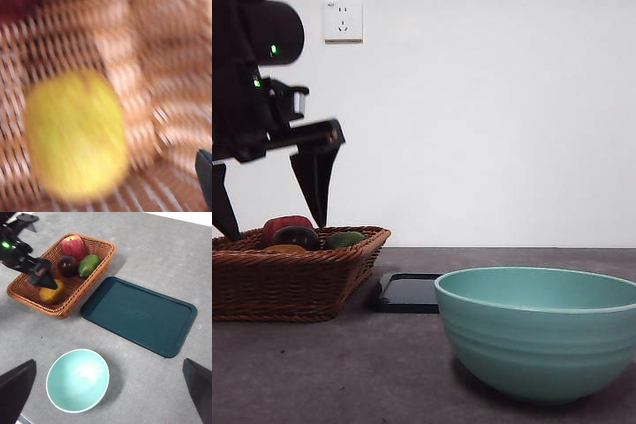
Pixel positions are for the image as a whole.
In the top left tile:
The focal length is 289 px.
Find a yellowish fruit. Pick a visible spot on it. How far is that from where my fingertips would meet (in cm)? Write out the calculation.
Where the fingertips would meet: at (91, 159), depth ≈ 12.3 cm
Yellowish fruit: at (75, 134), depth ≈ 14.4 cm
Forward = object depth − fingertip depth = 14.4 − 12.3 = 2.1 cm
Right of the fingertips ≈ -0.8 cm
Down from the fingertips ≈ -0.7 cm
Total distance = √(forward² + right² + down²) = √(2.1² + (-0.8)² + (-0.7)²) = 2.4 cm
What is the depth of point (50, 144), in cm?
14.6
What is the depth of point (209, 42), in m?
0.148
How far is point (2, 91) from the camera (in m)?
0.187
